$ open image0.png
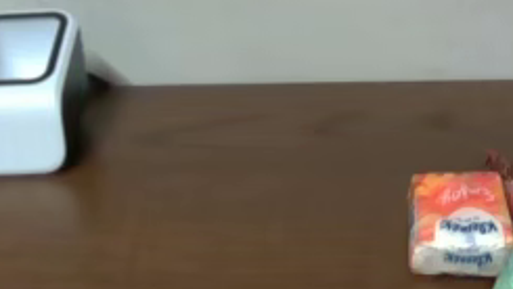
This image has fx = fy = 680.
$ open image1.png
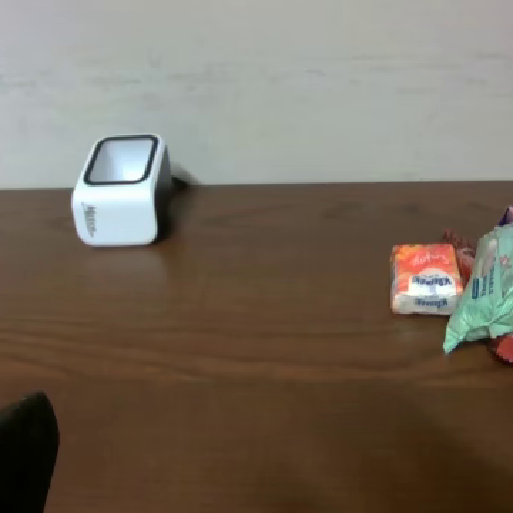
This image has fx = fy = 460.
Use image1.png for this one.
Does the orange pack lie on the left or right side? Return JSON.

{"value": "right"}

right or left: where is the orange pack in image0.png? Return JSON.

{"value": "right"}

